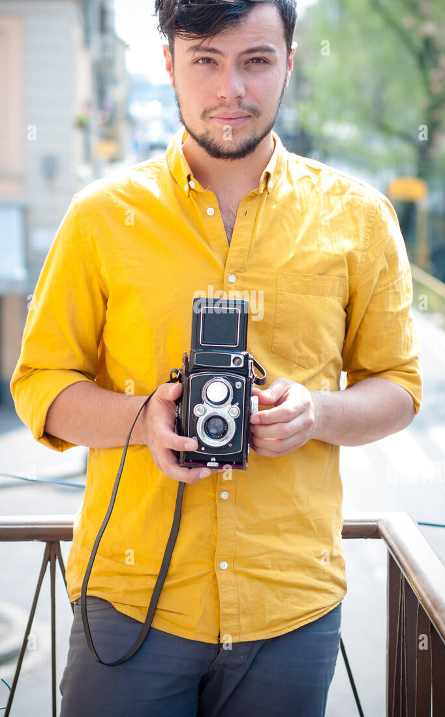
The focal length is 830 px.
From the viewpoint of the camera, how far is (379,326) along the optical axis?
1.67 metres

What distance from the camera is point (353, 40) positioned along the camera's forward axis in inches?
771

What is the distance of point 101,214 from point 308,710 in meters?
1.00

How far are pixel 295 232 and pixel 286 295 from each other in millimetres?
138

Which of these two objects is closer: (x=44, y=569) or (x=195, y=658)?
(x=195, y=658)

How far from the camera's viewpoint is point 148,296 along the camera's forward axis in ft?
5.09

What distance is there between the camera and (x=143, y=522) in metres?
1.55

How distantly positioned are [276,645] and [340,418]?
430mm

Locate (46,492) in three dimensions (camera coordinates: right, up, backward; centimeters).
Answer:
(-217, -164, -1033)

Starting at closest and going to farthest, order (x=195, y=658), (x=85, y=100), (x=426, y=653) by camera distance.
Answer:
(x=195, y=658)
(x=426, y=653)
(x=85, y=100)

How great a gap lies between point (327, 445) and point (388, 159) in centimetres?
1998

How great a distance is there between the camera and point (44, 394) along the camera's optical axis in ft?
5.15

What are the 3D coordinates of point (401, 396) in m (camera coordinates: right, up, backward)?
(0.36, -0.08, -1.68)

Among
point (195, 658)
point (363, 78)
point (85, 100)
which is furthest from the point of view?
point (363, 78)

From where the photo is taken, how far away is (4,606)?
6791 millimetres

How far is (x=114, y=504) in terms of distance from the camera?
5.23 ft

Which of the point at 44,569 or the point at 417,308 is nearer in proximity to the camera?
the point at 44,569

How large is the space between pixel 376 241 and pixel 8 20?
13.9m

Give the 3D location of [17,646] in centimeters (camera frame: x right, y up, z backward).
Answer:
(-147, -207, -607)

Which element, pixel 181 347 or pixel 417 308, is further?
pixel 417 308

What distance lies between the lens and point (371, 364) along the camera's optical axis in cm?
170

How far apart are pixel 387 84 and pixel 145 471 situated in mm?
19621

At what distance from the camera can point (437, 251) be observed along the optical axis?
83.1 feet
